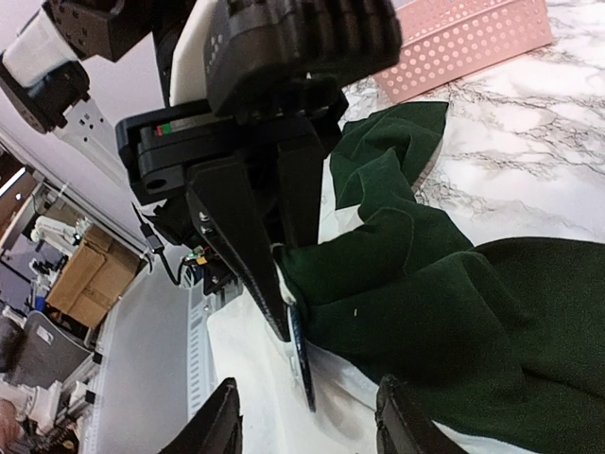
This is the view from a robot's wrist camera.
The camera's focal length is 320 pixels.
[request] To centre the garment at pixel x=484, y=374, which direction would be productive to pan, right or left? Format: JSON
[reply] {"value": "right"}
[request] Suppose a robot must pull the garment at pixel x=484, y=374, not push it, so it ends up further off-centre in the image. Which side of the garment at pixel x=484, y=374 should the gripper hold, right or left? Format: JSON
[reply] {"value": "right"}
